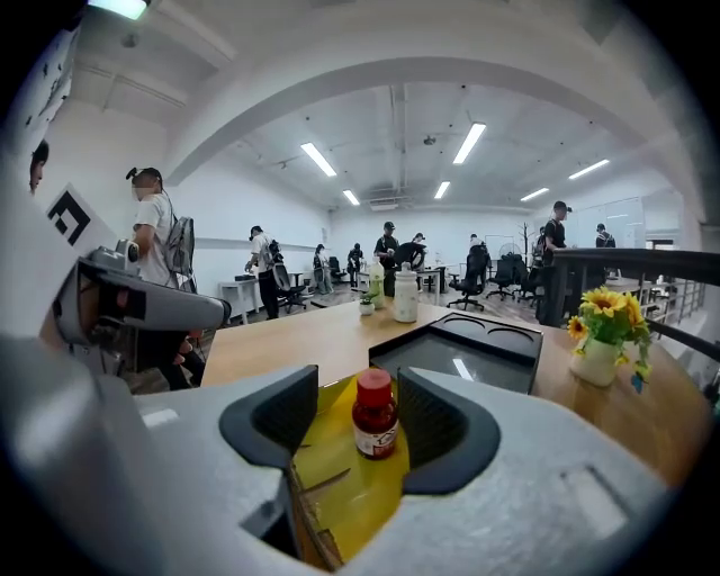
| the bottle near (376,414) depth value | 0.4 ft |
| point (224,224) depth value | 8.0 ft |
| point (358,156) depth value | 11.2 ft |
| point (289,262) depth value | 13.9 ft |
| point (280,153) depth value | 9.1 ft |
| point (252,210) depth value | 9.8 ft |
| point (488,219) observed depth | 15.5 ft |
| depth to point (419,363) | 0.7 ft |
